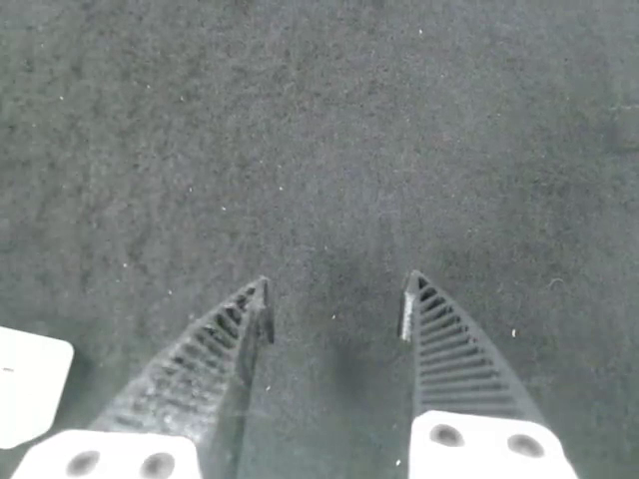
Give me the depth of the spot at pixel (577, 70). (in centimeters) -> 17.5cm
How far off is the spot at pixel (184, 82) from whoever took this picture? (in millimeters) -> 171mm
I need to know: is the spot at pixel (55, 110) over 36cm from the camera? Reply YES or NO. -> NO
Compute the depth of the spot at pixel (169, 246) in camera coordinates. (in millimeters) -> 157mm
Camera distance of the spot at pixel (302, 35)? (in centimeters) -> 17.6cm
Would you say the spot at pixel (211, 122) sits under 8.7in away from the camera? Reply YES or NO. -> YES
